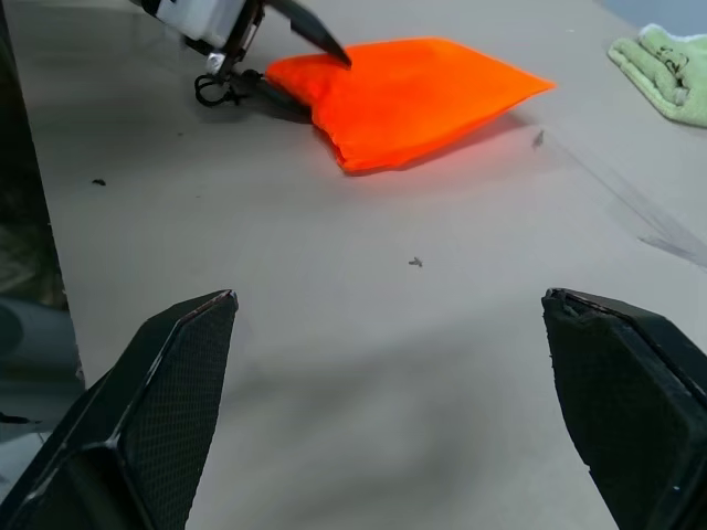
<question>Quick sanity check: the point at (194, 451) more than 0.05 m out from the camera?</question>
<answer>yes</answer>
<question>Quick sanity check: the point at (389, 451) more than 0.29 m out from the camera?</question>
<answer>no</answer>
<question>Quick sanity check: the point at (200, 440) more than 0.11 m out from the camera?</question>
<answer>no</answer>
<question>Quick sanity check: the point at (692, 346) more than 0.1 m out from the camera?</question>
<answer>no</answer>
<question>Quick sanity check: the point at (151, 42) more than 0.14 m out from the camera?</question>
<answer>yes</answer>
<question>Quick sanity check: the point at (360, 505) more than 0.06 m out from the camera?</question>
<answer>yes</answer>
